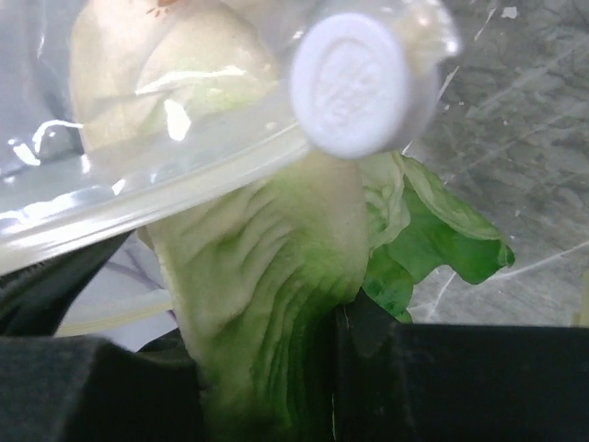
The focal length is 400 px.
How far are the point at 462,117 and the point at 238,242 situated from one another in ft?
0.71

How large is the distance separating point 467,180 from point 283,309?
8.45 inches

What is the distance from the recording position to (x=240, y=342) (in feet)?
0.25

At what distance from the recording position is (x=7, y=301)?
8.3 centimetres

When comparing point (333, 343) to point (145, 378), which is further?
point (333, 343)

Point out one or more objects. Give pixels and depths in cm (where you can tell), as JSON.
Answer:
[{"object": "white slider", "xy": [350, 83]}, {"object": "leafy green lettuce", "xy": [274, 267], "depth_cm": 8.2}]

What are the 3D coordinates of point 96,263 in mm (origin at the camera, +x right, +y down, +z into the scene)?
(-50, 11, 104)

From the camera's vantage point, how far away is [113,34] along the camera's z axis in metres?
0.08

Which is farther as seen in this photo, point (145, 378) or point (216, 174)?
point (216, 174)

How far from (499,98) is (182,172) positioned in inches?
8.73

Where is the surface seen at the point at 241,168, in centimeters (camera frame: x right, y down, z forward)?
(-1.0, -1.0, 7.4)

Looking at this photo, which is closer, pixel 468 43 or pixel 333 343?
pixel 333 343

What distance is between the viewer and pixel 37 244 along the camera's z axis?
0.08 metres

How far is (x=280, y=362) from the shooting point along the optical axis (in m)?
0.08

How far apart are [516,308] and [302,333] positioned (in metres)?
0.24

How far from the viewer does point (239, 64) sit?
0.07m

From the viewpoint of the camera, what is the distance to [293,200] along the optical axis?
0.264 ft

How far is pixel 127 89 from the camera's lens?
0.08 metres
